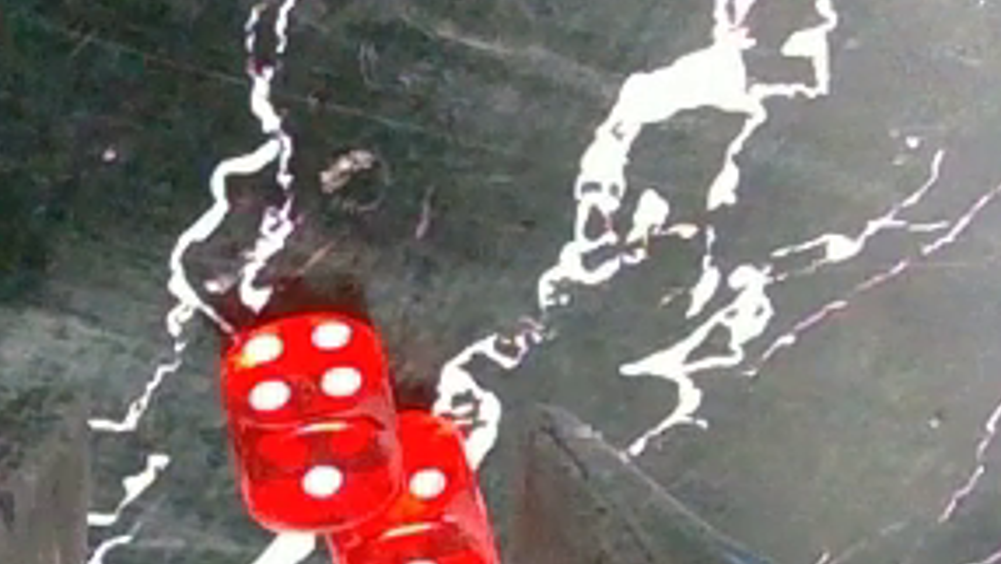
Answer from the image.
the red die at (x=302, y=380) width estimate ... 1.8 centimetres
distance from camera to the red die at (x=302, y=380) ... 16.4 centimetres
